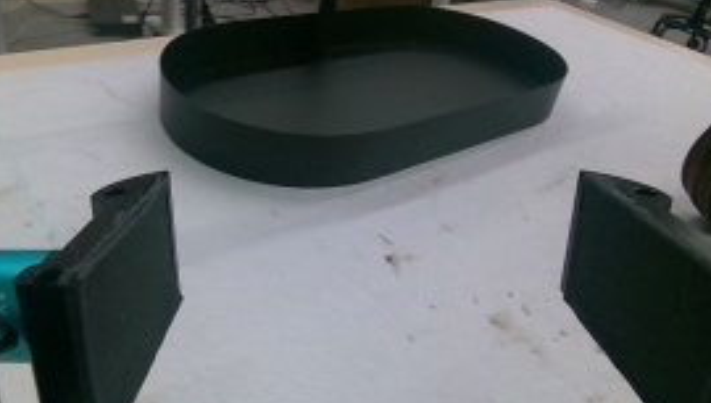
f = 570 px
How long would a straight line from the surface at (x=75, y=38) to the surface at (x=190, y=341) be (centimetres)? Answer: 206.8 cm
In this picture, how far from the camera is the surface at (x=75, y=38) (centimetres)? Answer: 193.9 cm
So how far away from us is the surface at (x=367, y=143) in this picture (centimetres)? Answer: 28.5 cm
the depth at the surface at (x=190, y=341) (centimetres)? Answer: 19.7 cm
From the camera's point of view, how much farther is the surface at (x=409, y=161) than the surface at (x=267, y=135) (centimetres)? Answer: 4.8 cm
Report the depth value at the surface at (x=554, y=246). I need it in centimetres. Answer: 28.1 cm
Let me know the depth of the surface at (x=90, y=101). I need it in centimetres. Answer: 32.1 cm
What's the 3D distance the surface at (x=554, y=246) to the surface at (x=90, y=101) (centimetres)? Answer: 26.3 cm
